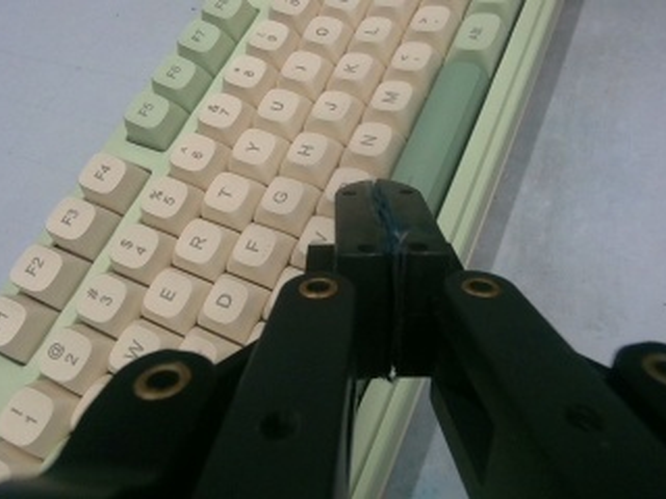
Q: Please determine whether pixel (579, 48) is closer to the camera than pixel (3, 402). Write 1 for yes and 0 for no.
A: 0
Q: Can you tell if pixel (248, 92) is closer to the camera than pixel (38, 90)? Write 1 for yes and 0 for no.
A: 1
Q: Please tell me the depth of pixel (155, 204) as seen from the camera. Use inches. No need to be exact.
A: The camera is 6 in from pixel (155, 204).
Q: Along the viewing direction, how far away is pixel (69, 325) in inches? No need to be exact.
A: It's roughly 6 in from the lens.
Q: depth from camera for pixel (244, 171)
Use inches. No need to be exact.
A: Somewhere near 6 in.
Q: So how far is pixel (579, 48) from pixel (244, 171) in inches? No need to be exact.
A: Roughly 6 in in a straight line.
